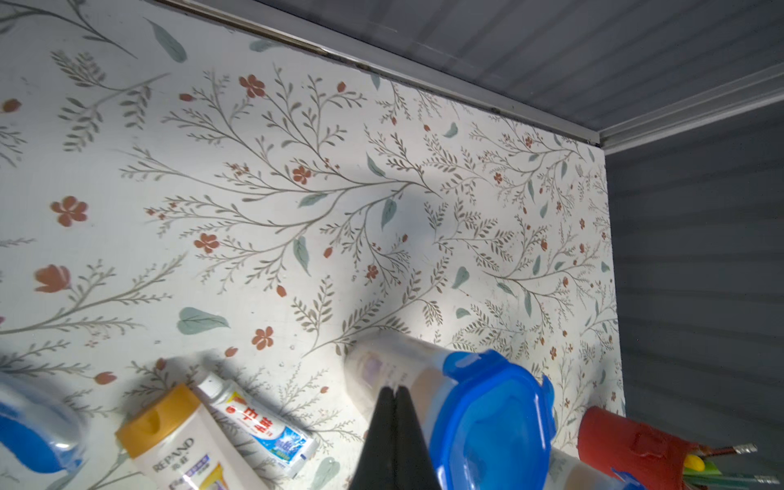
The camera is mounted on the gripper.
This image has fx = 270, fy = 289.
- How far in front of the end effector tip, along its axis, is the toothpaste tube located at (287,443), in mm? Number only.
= 65
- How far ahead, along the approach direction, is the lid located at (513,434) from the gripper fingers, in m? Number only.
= 0.029
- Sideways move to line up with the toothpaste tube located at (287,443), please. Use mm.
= 82 to the left
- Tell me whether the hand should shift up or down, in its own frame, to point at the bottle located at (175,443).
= down
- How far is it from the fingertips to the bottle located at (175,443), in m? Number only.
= 0.169
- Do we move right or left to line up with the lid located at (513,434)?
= right
